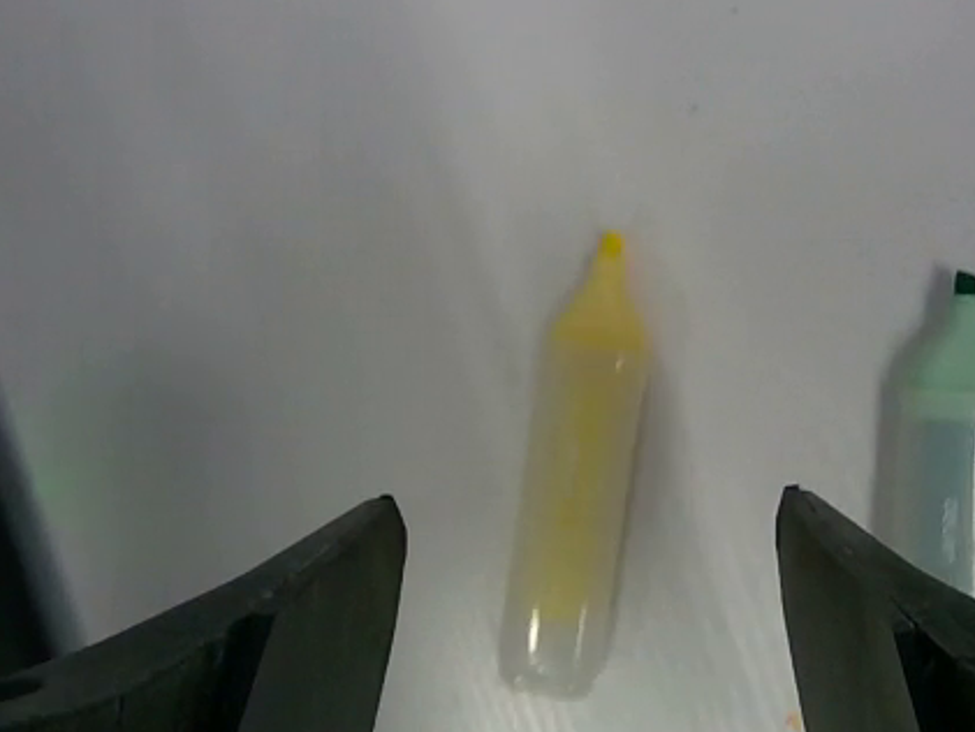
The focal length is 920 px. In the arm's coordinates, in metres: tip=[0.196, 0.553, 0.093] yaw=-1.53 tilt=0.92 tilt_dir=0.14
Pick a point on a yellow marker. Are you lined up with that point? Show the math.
Yellow marker: pixel (598, 353)
Spot straight below the gripper: (630, 490)
Error right in the picture ≈ -0.006 m
Error up in the picture ≈ 0.029 m
Picture right, in the arm's axes = (cos(yaw), sin(yaw)) = (cos(-1.53), sin(-1.53)) = (0.041, -0.999)
Picture up, in the arm's axes = (-sin(yaw), cos(yaw)) = (0.999, 0.041)
Move = error right * picture right + error up * picture up = -0.006 * (0.041, -0.999) + 0.029 * (0.999, 0.041) = (0.029, 0.007) m
Goal = tip + move = (0.196, 0.553) + (0.029, 0.007) = (0.225, 0.560) m
Distance to move = sqrt(0.029^2 + 0.007^2) = 0.030 m
Lined up (within 0.02 m)? 0.030 >= 0.02, so no
